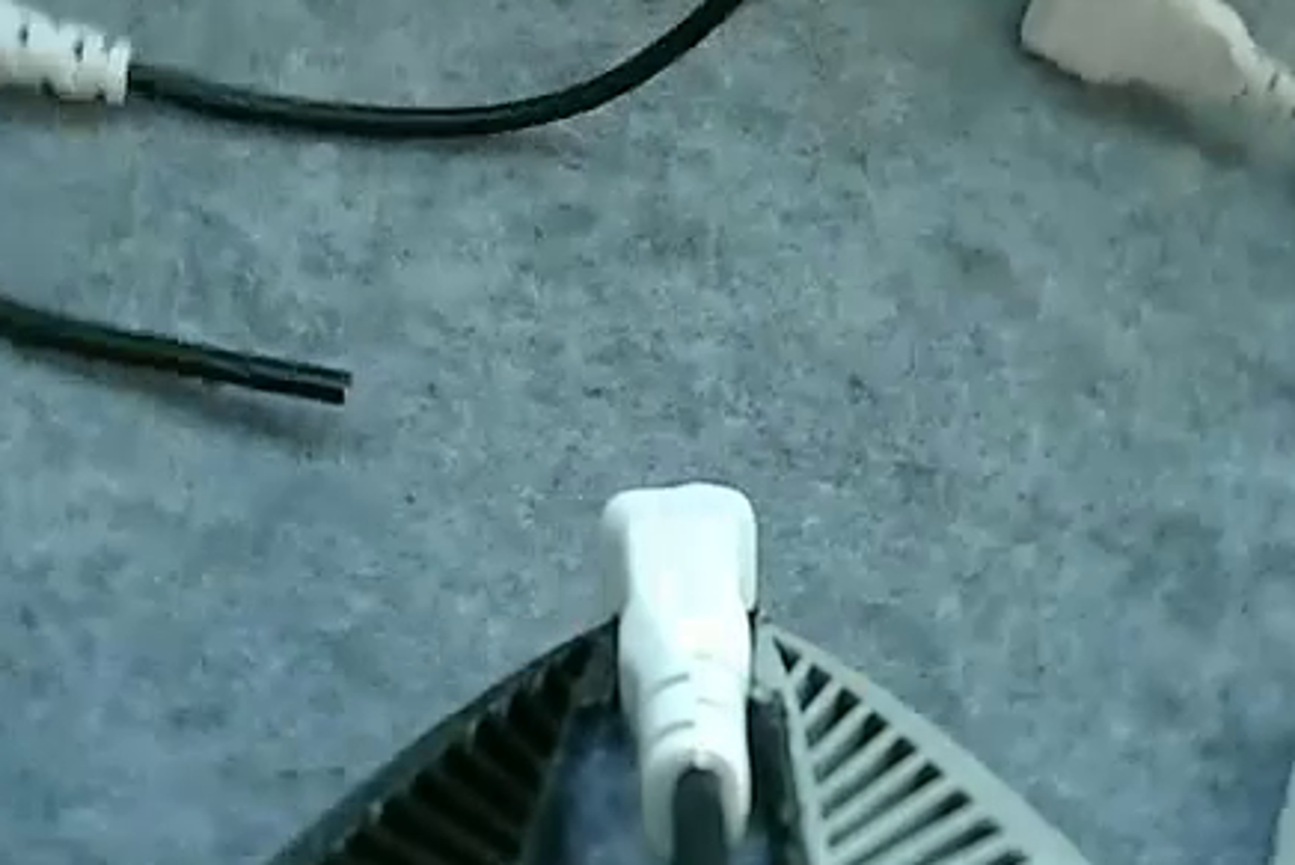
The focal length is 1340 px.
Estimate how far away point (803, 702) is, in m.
0.12
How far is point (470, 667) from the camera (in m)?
0.18
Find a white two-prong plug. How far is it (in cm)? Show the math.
Position in the image: (681, 595)
Endpoints: (619, 675), (753, 664)
Apparent size = sqrt((753 - 619)^2 + (675 - 664)^2) = 134 px
True size ≈ 1.2 cm
Depth = focal length * true size / apparent size = 1340 * 1.2 / 134 = 12.0 cm
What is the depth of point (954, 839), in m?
0.10
